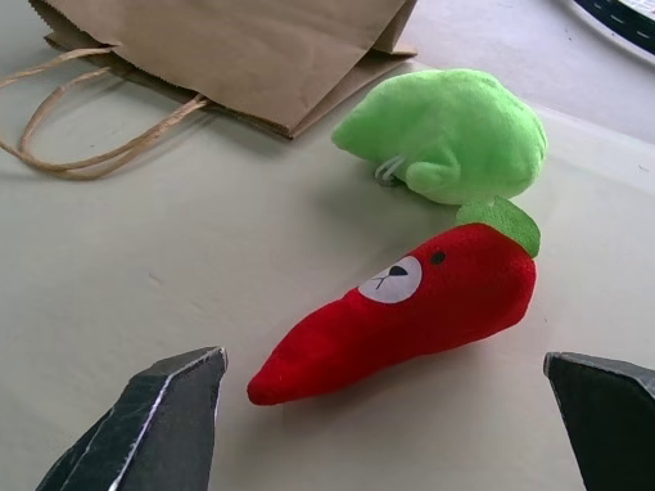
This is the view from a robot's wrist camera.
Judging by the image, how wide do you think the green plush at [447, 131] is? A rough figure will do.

Around 8 cm.

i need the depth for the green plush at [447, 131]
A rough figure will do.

Around 22 cm.

